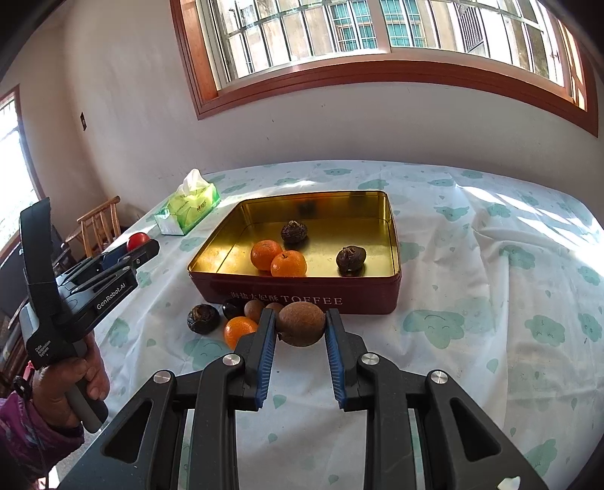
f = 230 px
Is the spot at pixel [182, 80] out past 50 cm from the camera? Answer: Yes.
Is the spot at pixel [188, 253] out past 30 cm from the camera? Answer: Yes.
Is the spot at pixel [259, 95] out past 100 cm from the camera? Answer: No.
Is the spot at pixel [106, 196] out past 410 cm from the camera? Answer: No.
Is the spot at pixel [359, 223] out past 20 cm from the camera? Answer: Yes.
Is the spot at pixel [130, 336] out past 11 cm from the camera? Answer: Yes.
